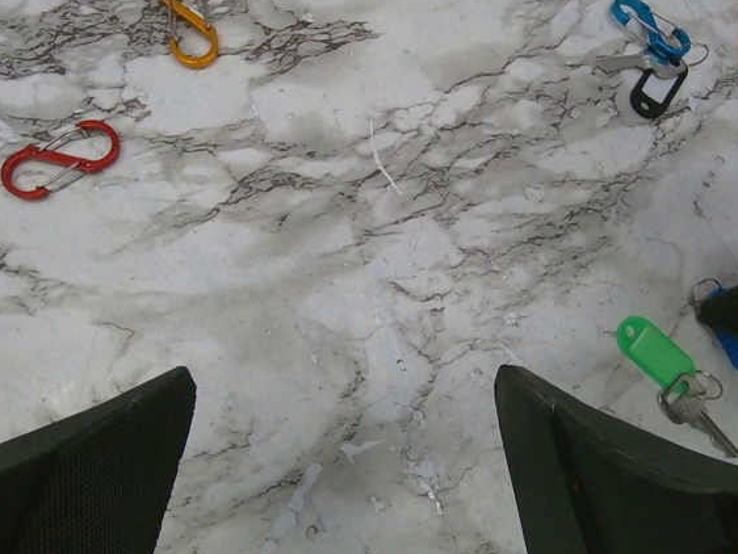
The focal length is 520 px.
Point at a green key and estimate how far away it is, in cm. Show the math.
Location: (644, 343)
Edges: (620, 323), (679, 375)
Apparent size = √((679 − 620)² + (375 − 323)²) = 79 px
Real size ≈ 4.1 cm
Depth = focal length × real size / apparent size = 520 × 4.1 / 79 = 27.0 cm
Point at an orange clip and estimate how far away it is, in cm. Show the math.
Location: (185, 12)
Edges: (170, 32), (210, 24)
Apparent size = √((210 − 170)² + (32 − 24)²) = 41 px
Real size ≈ 2.0 cm
Depth = focal length × real size / apparent size = 520 × 2.0 / 41 = 25.4 cm
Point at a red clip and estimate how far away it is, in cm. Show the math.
Location: (33, 152)
Edges: (4, 186), (115, 133)
Apparent size = √((115 − 4)² + (186 − 133)²) = 123 px
Real size ≈ 5.1 cm
Depth = focal length × real size / apparent size = 520 × 5.1 / 123 = 21.6 cm
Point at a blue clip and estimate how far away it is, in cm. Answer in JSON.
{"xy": [667, 54], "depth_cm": 29.1}
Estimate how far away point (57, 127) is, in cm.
23.0
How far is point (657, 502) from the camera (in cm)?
6.8
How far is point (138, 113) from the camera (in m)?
0.238
